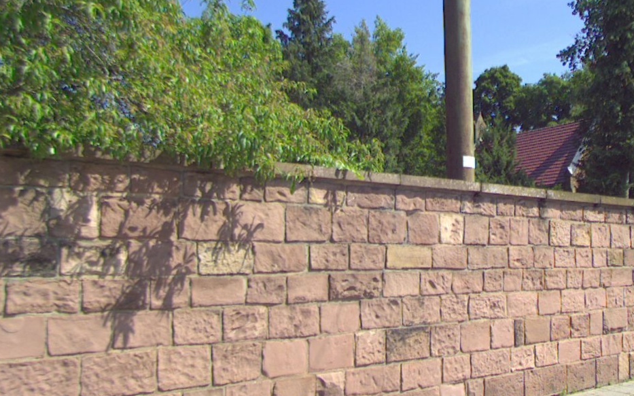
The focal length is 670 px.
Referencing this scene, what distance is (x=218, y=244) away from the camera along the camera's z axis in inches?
175

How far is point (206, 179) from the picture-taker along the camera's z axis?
4.44 metres

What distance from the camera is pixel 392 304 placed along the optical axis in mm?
5133

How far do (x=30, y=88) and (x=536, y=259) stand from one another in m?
4.36

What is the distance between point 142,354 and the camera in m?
4.12

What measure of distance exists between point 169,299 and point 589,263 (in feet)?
14.2

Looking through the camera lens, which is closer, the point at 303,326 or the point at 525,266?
the point at 303,326

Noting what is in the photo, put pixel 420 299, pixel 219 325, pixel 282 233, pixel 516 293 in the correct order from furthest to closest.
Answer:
pixel 516 293
pixel 420 299
pixel 282 233
pixel 219 325

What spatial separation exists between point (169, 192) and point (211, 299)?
69 cm

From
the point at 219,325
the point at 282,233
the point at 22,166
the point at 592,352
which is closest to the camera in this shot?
the point at 22,166

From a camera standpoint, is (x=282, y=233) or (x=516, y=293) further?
(x=516, y=293)

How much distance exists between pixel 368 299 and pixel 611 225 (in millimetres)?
3315

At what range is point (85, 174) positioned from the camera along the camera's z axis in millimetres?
4053

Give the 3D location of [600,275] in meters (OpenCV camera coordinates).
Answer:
(2.93, 0.77, 6.64)

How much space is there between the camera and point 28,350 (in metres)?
3.79

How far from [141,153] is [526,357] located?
380 cm

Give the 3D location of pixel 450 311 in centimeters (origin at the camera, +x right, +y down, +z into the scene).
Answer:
(111, 91, 548)

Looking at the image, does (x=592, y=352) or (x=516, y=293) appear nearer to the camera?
(x=516, y=293)

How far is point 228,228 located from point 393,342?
1.57 meters

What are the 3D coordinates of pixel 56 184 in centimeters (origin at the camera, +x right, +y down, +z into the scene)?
(-141, -6, 396)

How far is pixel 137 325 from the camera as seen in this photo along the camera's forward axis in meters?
4.12

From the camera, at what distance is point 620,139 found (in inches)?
689

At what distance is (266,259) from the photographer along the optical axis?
180 inches
